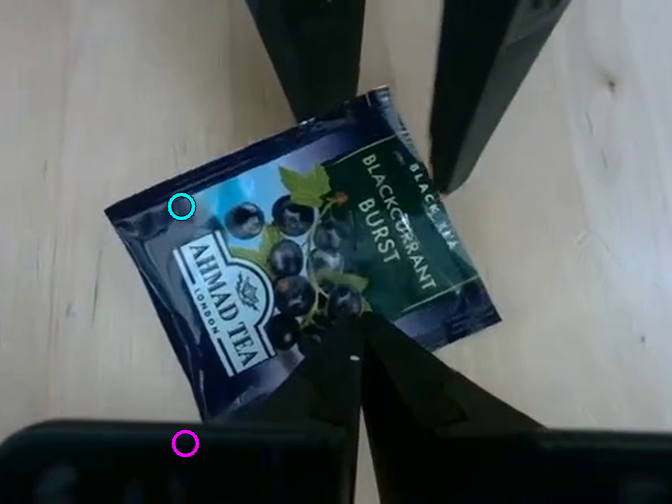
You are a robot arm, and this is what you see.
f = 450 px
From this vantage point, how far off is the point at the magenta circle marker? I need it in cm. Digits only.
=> 3.4
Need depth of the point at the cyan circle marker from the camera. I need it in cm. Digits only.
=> 11.6
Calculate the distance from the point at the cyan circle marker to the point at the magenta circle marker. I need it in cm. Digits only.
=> 9.1
